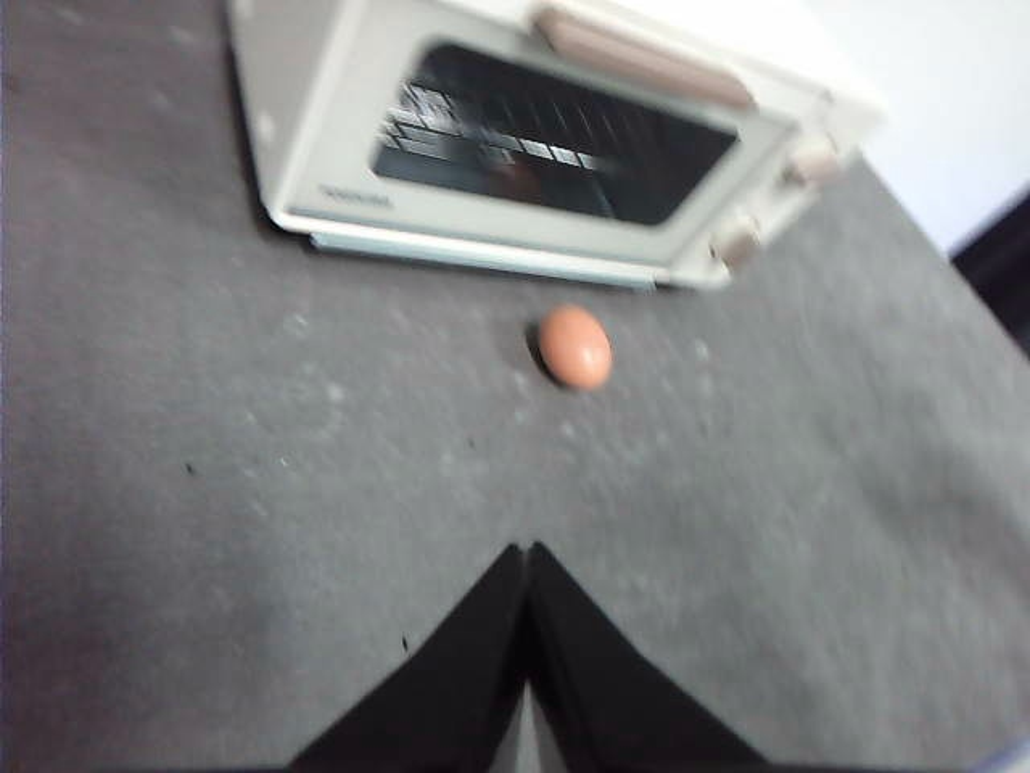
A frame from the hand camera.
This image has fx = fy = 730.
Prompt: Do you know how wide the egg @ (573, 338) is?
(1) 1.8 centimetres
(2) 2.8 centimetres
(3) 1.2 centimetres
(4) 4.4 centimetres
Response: 4

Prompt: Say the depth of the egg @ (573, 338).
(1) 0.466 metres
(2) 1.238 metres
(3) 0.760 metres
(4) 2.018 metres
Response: 1

